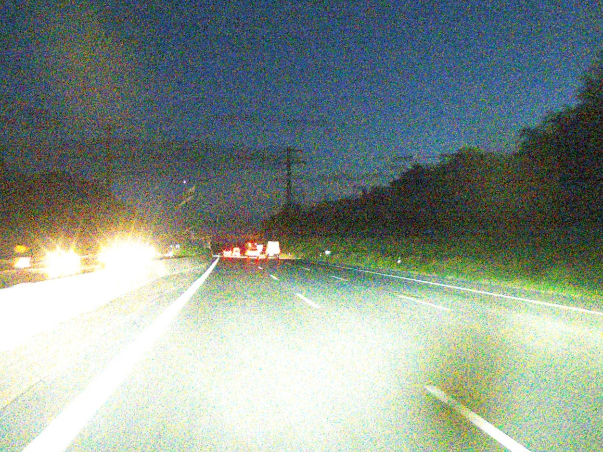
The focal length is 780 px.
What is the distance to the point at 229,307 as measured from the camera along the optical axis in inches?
753

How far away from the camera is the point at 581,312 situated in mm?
20229

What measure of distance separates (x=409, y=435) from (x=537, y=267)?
30445 mm

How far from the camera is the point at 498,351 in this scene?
1203 centimetres

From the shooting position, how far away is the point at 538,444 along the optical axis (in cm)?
626

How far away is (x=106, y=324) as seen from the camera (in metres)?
14.8

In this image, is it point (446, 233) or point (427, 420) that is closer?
point (427, 420)

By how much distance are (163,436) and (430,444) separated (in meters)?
2.13

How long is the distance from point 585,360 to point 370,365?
3304mm

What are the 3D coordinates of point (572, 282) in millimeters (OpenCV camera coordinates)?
(10358, 2049, 30454)

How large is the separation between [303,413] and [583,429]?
95.3 inches

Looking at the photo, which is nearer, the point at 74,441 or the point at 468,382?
the point at 74,441

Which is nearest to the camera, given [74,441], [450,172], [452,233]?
[74,441]

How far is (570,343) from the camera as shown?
43.8ft

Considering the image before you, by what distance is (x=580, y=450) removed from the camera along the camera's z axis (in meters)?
6.08

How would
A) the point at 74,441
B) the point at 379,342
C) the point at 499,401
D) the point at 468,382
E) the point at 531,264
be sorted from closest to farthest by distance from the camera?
the point at 74,441 → the point at 499,401 → the point at 468,382 → the point at 379,342 → the point at 531,264

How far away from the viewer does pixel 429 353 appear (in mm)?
11654

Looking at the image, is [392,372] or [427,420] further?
[392,372]

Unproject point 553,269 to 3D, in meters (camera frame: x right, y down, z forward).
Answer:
(9.98, 1.67, 31.49)

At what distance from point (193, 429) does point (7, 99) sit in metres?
16.0

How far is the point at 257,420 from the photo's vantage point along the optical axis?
6811 millimetres

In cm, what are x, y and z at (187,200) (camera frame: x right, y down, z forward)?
(-1067, -230, 7219)

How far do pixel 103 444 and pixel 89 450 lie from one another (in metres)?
0.23
